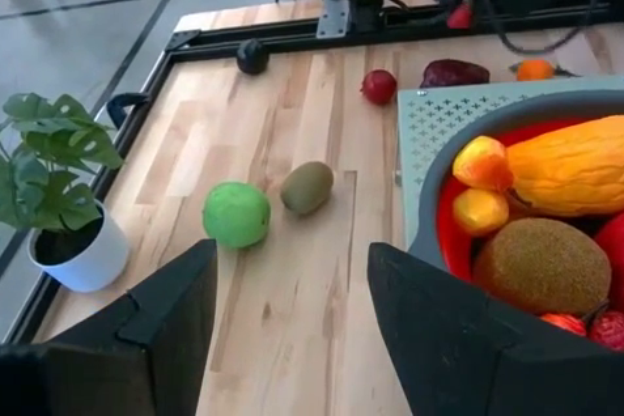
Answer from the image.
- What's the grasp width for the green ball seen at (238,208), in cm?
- 7.6 centimetres.
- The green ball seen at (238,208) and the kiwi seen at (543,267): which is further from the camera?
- The green ball.
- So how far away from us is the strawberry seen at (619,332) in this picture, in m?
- 0.203 metres.
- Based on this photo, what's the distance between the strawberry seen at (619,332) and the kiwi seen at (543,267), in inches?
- 1.8 inches.
